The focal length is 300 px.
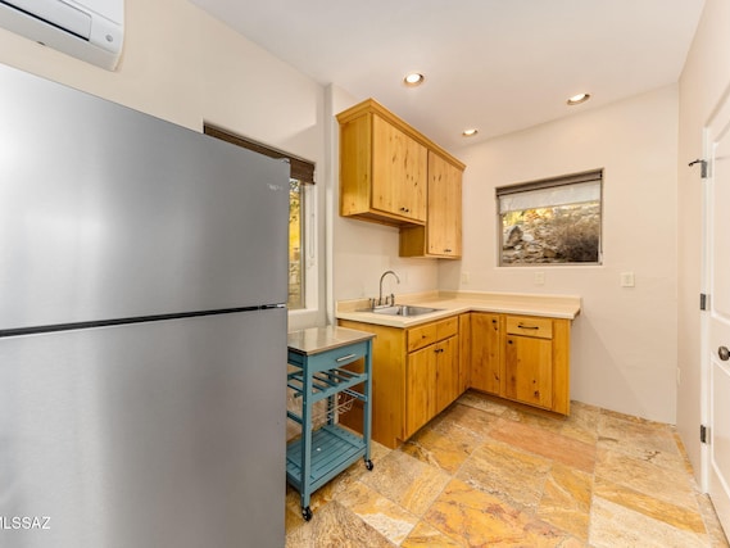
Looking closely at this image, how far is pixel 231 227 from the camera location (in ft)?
3.06

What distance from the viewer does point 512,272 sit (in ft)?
10.3

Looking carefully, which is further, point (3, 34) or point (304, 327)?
point (304, 327)

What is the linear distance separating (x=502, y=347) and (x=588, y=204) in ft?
5.04

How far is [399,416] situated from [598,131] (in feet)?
9.58

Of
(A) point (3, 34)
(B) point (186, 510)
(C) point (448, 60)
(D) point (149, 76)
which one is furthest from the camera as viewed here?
(C) point (448, 60)

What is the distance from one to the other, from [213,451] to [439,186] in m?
2.79

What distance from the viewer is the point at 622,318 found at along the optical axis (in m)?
2.63

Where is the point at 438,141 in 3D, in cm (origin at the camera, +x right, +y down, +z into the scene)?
(78, -145, 331)

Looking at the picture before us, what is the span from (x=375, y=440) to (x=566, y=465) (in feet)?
3.99

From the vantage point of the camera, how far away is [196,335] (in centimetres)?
85

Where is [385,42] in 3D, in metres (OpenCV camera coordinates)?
(0.12, -1.45, 1.87)

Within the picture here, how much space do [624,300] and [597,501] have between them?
5.49 ft

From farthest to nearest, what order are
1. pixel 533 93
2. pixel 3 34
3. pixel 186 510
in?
pixel 533 93 → pixel 3 34 → pixel 186 510

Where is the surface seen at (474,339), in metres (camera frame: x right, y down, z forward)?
(0.99, 0.61, 2.81)

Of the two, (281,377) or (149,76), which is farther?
(149,76)

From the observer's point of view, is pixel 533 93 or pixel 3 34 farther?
pixel 533 93

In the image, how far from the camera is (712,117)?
1.64m

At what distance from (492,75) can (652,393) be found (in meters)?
2.79

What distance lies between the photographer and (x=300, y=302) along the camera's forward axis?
2.27 m

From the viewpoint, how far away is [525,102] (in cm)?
257

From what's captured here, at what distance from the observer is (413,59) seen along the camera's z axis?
203 centimetres

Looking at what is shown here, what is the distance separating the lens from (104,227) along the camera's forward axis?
67 centimetres
